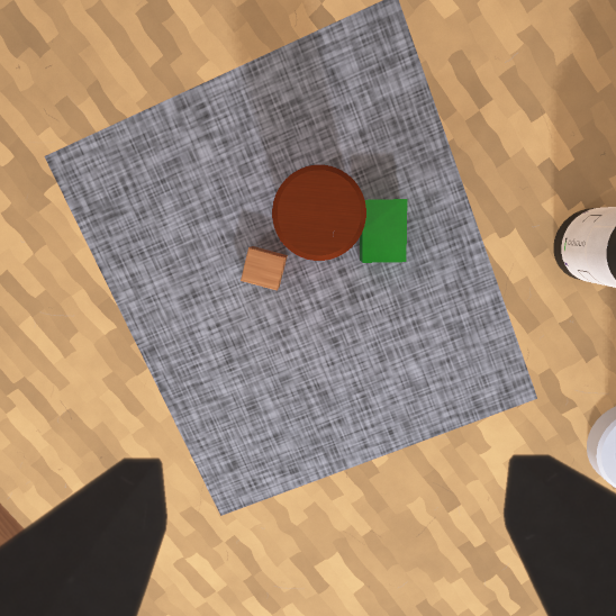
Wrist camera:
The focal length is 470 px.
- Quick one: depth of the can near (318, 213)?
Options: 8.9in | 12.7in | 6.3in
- 12.7in
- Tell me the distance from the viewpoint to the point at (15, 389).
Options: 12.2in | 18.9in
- 18.9in
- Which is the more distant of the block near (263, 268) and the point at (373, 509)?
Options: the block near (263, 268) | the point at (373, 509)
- the point at (373, 509)
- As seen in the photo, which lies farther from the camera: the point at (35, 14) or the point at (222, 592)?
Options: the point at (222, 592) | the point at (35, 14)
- the point at (222, 592)
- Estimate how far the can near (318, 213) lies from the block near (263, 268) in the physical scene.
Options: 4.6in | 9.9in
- 4.6in
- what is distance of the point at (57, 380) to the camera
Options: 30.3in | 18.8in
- 18.8in
